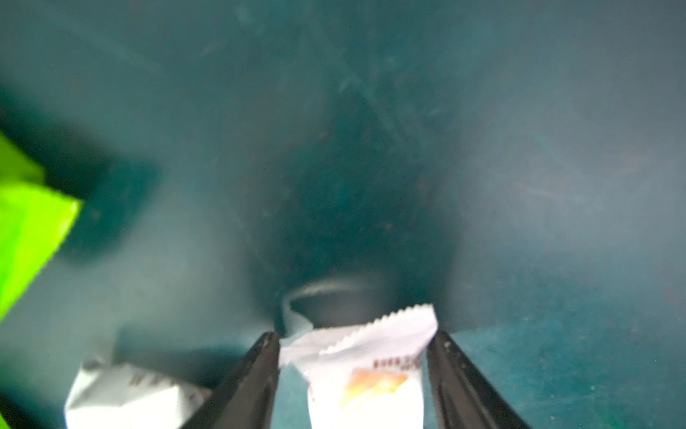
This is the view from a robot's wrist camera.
dist the white cookie at pixel <370, 376> to the spot at <91, 42>: 12.7 centimetres
depth to the white cookie at pixel <370, 376>: 8.7 centimetres
more distant: the spot at <337, 71> or the spot at <528, 297>: The spot at <528, 297>
depth reading for the spot at <103, 418>: 9.2 centimetres
